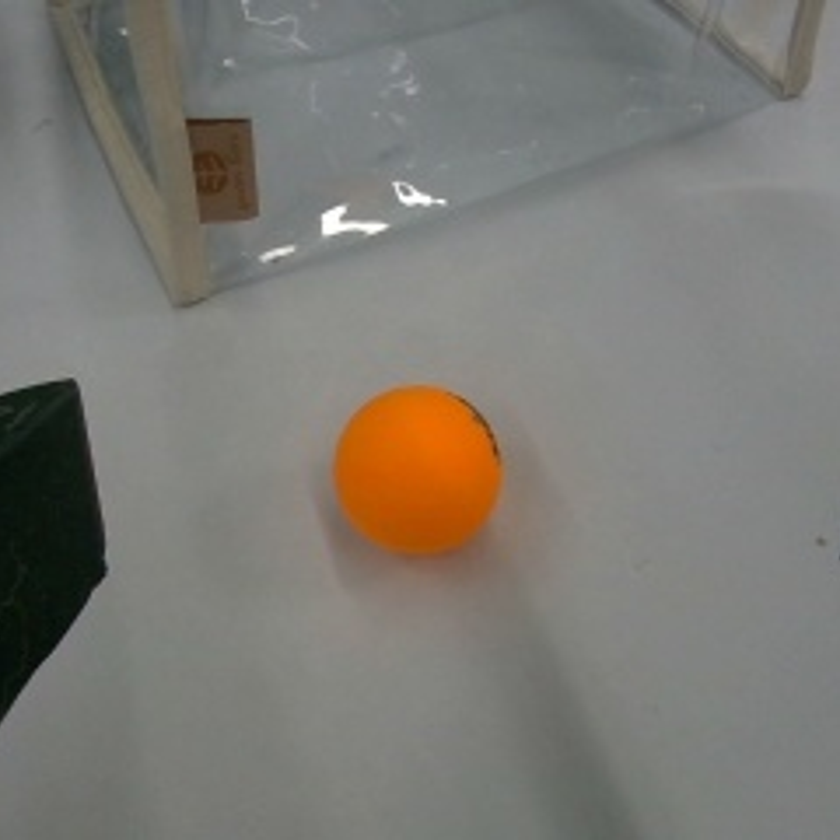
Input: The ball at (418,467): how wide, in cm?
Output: I'd say 3.9 centimeters.
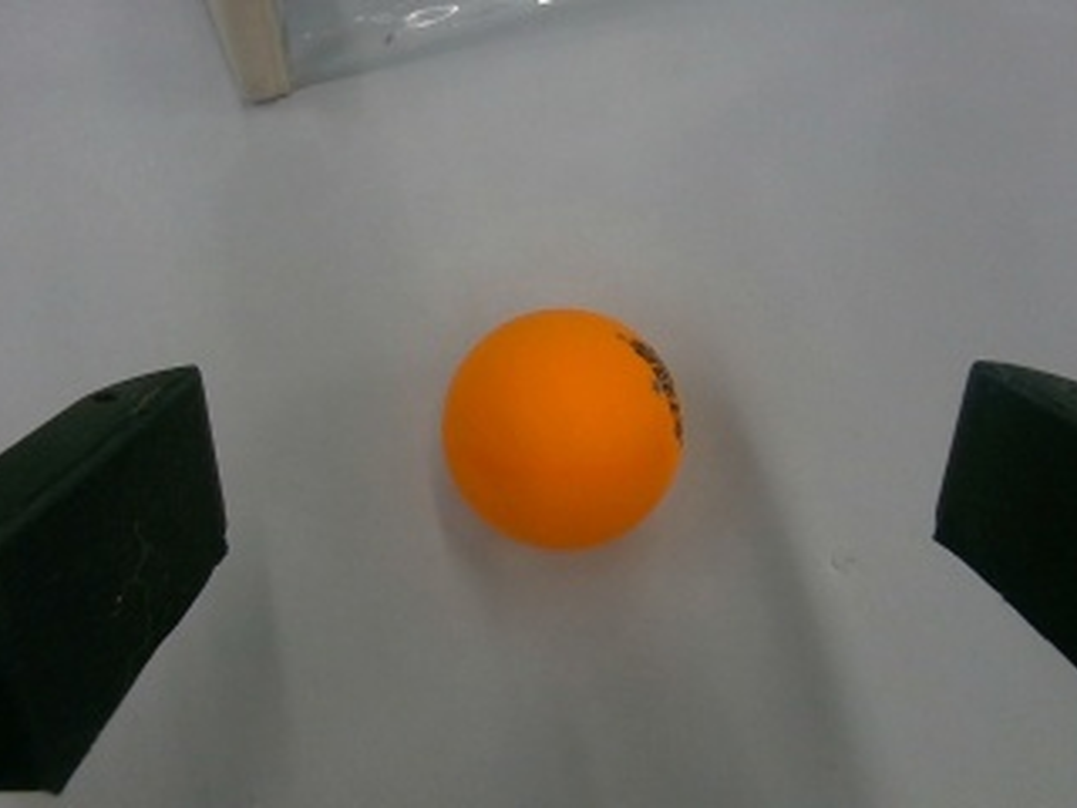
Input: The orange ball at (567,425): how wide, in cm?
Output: I'd say 3.8 centimeters.
